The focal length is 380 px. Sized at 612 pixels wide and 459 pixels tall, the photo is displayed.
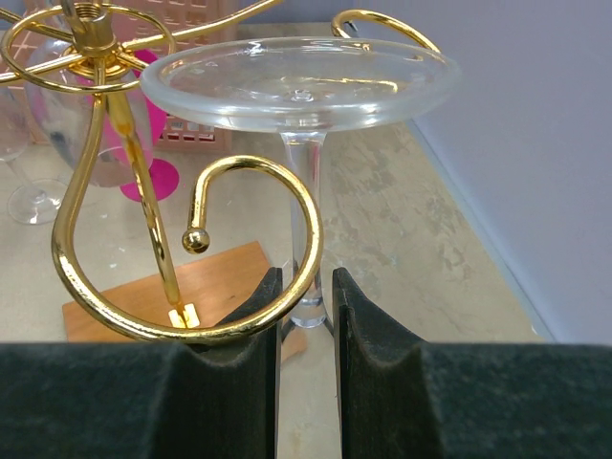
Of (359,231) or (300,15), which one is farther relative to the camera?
(300,15)

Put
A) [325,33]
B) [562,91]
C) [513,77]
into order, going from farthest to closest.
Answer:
[325,33]
[513,77]
[562,91]

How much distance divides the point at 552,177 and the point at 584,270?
0.115m

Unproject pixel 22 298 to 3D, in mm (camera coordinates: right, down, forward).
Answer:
(-306, 68, 392)

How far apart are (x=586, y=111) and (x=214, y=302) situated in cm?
44.7

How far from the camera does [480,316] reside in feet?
1.526

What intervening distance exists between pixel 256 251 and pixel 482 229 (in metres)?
0.330

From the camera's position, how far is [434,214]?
54.3 cm

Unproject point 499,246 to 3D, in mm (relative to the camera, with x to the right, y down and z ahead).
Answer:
(266, 17, 531)

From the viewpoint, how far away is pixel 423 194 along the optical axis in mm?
561

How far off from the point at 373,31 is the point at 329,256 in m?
0.512

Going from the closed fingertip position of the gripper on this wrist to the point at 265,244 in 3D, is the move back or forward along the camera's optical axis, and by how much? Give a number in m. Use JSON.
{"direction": "forward", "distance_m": 0.323}

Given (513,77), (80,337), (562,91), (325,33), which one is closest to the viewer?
(80,337)

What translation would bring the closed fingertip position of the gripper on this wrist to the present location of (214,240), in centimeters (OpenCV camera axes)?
(-12.0, -0.9, 31.4)

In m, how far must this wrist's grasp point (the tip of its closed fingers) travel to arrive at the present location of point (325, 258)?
0.325

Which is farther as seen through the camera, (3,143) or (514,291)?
(514,291)

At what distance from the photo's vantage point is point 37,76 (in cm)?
13.0

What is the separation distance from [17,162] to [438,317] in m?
0.570

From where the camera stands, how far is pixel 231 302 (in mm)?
405

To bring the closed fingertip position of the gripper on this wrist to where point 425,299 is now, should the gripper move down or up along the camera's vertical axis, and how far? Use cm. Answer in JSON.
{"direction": "down", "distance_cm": 6.5}

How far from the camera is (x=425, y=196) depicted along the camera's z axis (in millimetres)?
559

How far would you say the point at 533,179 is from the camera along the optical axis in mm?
471

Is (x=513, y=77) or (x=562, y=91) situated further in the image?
(x=513, y=77)

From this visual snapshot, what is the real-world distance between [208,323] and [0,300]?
219 mm

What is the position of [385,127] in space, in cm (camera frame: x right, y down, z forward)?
(12.4, -18.0, 63.1)

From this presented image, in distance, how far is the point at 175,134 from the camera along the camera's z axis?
1.677 feet

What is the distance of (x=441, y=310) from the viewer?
461 mm
